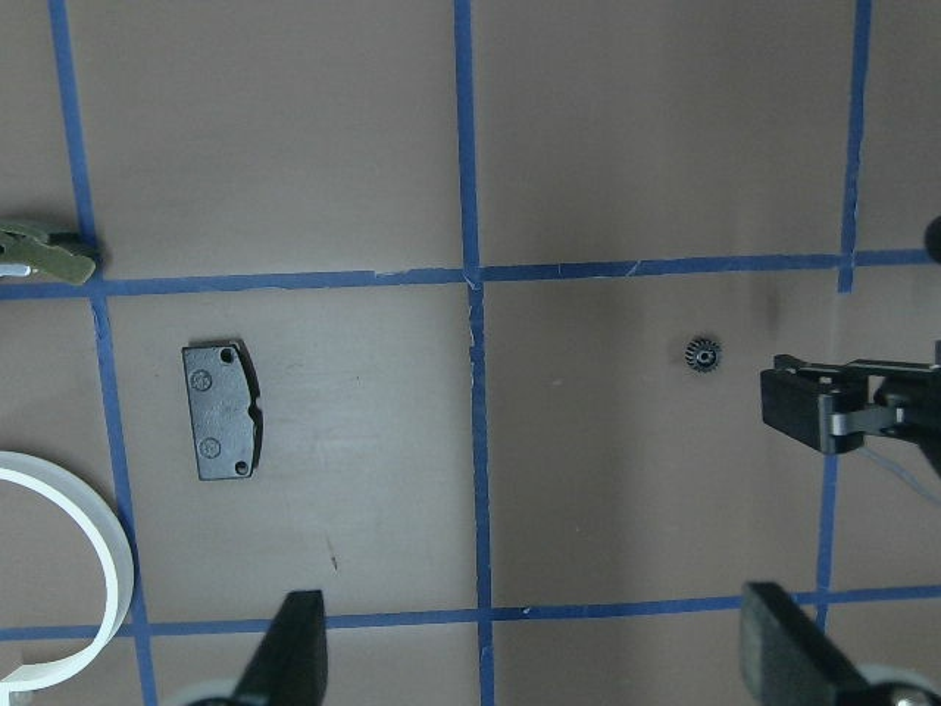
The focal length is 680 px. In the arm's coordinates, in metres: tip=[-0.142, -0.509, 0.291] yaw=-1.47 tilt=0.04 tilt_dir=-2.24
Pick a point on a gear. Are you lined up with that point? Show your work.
Gear: pixel (703, 353)
Going straight down, the gripper lands at: (483, 380)
Offset right in the image: about 0.144 m
Offset up in the image: about 0.016 m
Image right, in the arm's axes = (cos(yaw), sin(yaw)) = (cos(-1.47), sin(-1.47)) = (0.101, -0.995)
Image up, in the arm's axes = (-sin(yaw), cos(yaw)) = (0.995, 0.101)
Move = offset right * image right + offset up * image up = 0.144 * (0.101, -0.995) + 0.016 * (0.995, 0.101) = (0.030, -0.142) m
New position = tip + move = (-0.142, -0.509) + (0.030, -0.142) = (-0.112, -0.651) m
Distance to move = sqrt(0.030^2 + (-0.142)^2) = 0.145 m
Lined up (within 0.02 m)? 0.145 >= 0.02, so no
